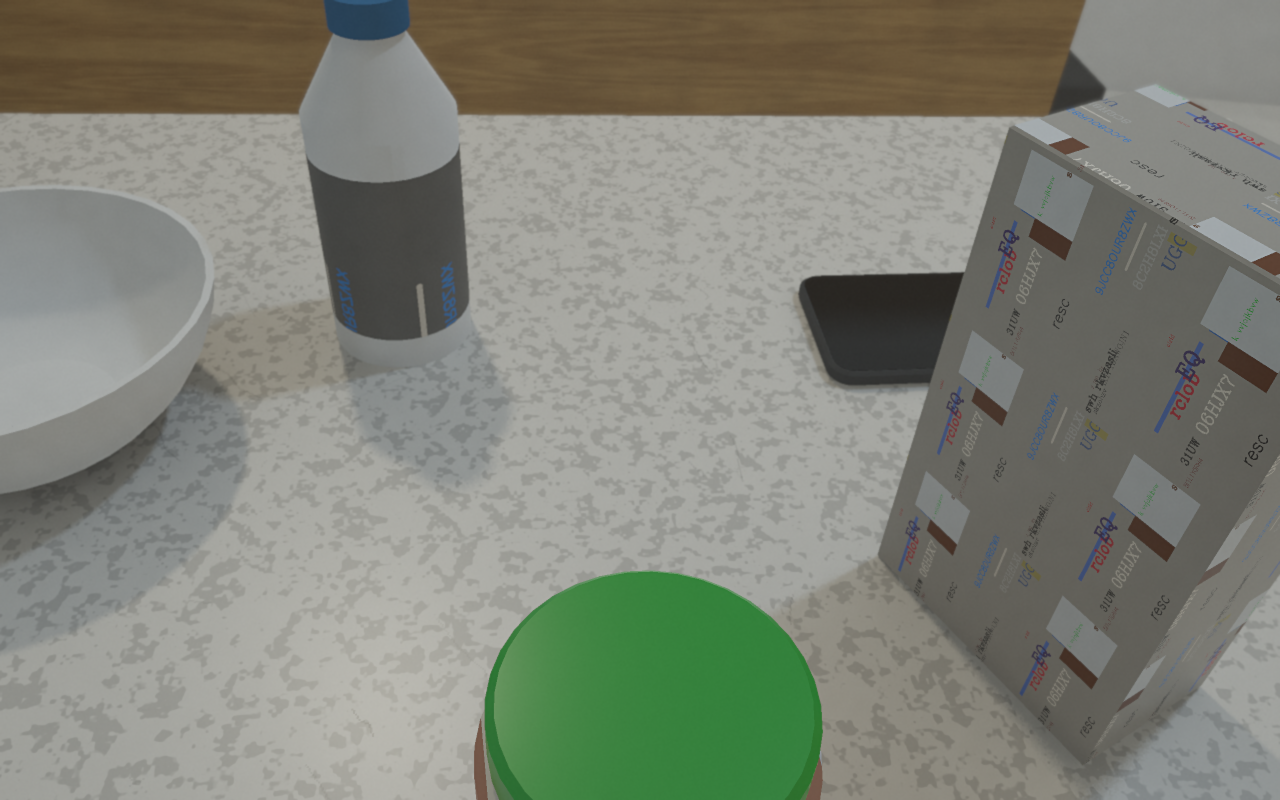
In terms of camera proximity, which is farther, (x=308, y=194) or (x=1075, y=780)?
(x=308, y=194)

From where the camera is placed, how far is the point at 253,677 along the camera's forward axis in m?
0.345

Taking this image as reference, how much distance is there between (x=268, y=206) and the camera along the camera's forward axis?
555 mm

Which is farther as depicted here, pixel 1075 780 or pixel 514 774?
pixel 1075 780

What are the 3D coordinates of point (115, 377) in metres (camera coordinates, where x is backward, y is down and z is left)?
(-0.443, -0.009, 0.218)

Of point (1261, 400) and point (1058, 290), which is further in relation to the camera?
point (1058, 290)

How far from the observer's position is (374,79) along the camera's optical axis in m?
0.389

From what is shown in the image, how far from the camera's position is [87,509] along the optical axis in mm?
395

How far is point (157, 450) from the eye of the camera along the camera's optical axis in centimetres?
41.9

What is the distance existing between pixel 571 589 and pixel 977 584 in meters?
0.175

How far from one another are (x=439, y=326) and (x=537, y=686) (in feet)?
0.879

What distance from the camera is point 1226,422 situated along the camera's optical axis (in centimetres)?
25.4

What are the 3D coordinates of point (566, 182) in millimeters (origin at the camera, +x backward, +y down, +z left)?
(-589, -120, 41)

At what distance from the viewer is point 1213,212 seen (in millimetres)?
253

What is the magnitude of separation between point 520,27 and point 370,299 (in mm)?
489

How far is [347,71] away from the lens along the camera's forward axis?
0.388 metres

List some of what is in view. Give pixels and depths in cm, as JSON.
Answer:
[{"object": "box", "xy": [1105, 415], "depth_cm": 28.5}]

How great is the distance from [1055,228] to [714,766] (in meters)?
0.167
